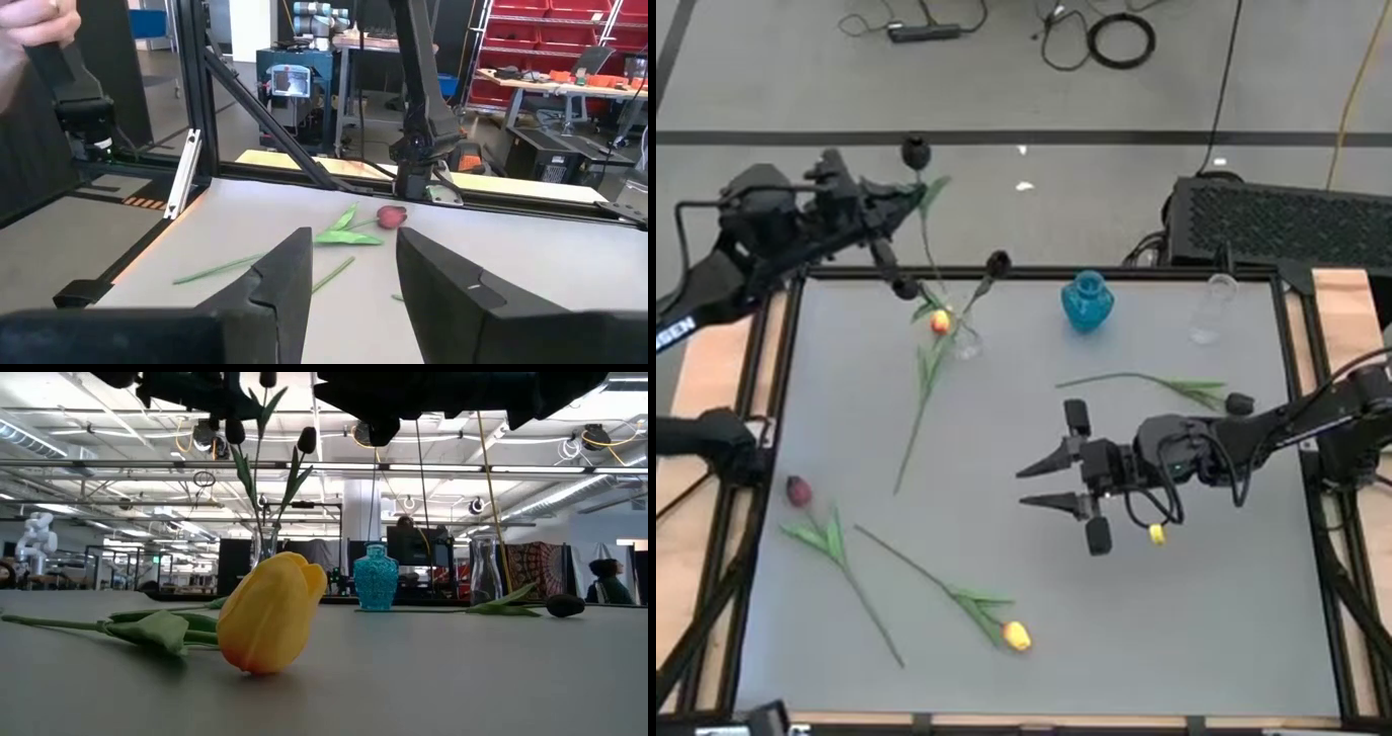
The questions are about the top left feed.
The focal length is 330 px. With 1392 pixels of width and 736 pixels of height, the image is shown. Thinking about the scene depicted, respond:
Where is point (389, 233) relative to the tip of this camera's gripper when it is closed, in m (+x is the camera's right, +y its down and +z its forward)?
(0.084, 0.054, 0.372)

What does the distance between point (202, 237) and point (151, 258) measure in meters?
0.067

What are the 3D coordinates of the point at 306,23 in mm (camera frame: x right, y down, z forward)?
(-130, -1155, 2355)

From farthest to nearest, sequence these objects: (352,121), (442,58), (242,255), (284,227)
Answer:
(442,58) → (352,121) → (284,227) → (242,255)

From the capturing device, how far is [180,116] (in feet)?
11.398

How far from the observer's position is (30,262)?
151.4 cm

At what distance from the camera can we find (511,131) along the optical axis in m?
2.180

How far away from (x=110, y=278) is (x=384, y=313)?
12.40 inches

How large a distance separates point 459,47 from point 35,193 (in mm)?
4010

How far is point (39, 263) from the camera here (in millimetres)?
1508

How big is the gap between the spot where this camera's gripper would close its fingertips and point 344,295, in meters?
0.289

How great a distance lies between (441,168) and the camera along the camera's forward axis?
60.8 centimetres

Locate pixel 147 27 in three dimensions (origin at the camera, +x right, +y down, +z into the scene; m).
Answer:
(-1.848, -1.618, 3.367)

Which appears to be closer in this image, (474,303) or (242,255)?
(474,303)

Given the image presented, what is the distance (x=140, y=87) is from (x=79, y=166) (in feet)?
8.184

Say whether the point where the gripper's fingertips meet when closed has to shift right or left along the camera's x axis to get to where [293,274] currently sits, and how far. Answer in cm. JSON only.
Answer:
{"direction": "left", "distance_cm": 1.8}

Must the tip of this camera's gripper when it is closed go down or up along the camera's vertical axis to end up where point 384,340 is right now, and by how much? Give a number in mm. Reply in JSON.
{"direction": "down", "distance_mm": 139}

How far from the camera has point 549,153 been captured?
1.840m

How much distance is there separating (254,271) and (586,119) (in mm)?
4062

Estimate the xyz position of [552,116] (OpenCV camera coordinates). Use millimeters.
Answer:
(2347, -698, 3338)

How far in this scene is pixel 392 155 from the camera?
53.7cm

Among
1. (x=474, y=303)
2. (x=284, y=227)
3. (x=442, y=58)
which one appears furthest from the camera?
(x=442, y=58)

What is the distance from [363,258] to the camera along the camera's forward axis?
16.94 inches

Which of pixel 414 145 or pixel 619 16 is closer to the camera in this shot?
pixel 414 145

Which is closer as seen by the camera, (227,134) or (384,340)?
(384,340)

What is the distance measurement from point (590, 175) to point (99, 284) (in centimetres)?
226.6

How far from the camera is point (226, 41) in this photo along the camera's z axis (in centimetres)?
456.0
